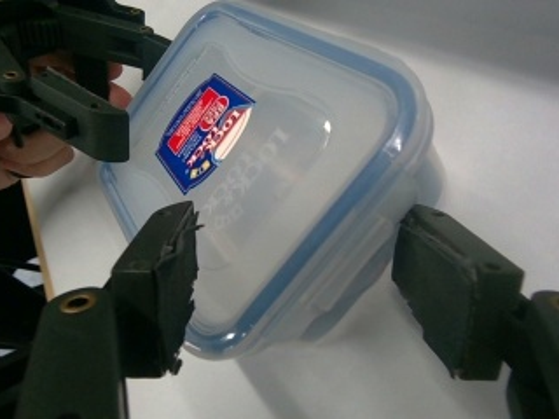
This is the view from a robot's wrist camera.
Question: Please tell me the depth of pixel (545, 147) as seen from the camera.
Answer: 5 in

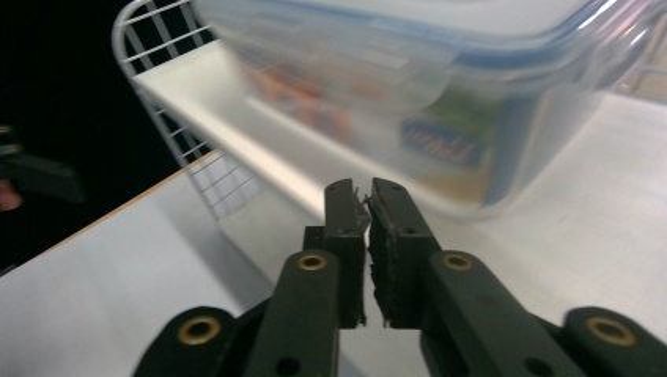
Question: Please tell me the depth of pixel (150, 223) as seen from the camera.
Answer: 18 in

